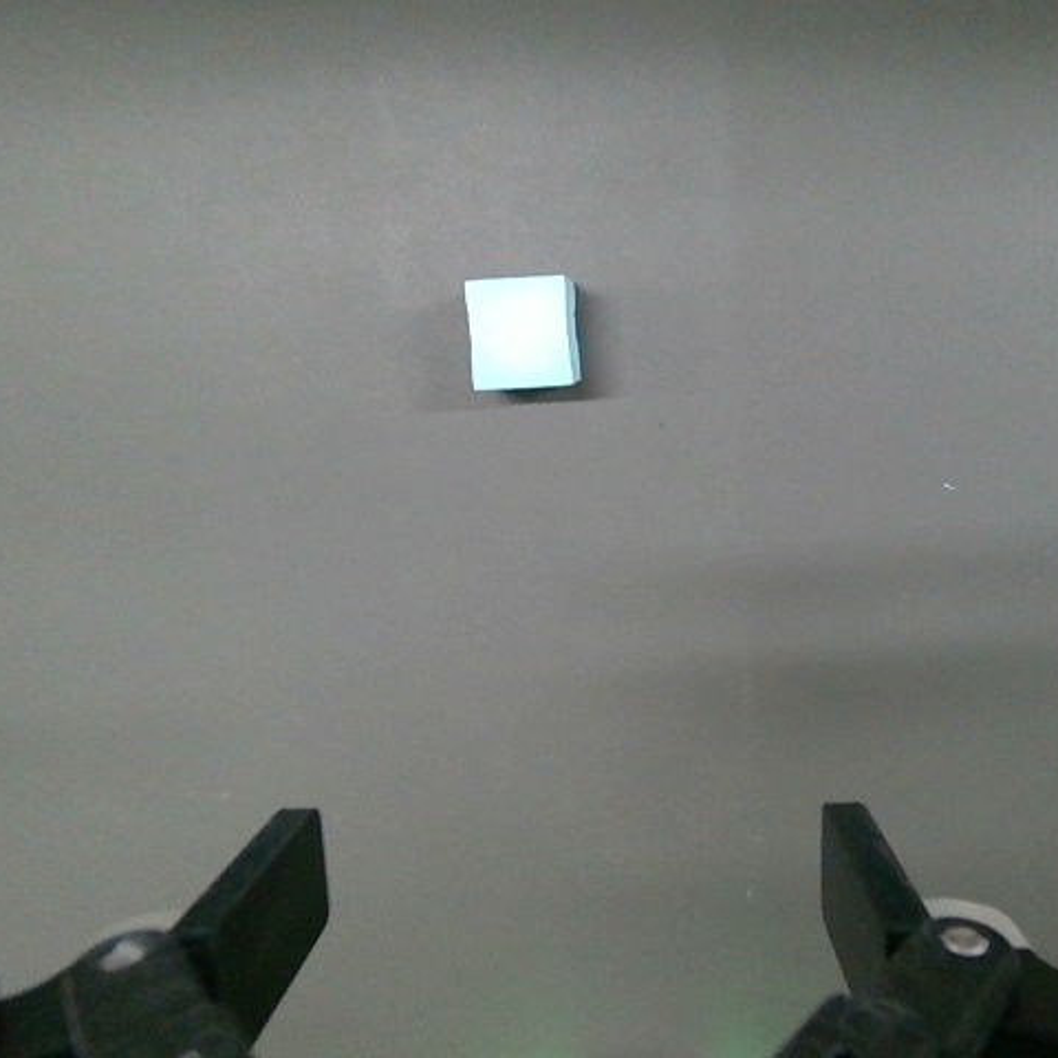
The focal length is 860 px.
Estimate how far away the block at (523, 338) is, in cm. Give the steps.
True span: about 6.2 cm
Opposite edges: (519, 278), (527, 388)
Span in pixels = sqrt((527 - 519)^2 + (388 - 278)^2) = 110 px
Distance from the camera = focal length * true span / span in pixels = 860 * 6.2 / 110 = 48.5 cm
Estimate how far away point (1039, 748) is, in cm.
59.7
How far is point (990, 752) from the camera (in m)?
0.60
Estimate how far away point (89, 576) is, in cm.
57.8
